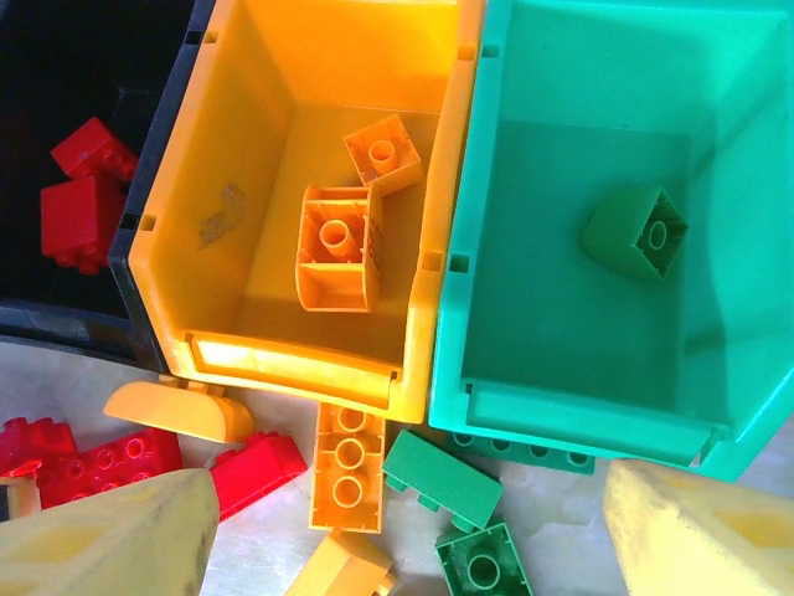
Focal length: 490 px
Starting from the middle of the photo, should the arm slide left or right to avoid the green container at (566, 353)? left
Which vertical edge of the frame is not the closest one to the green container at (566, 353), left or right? left
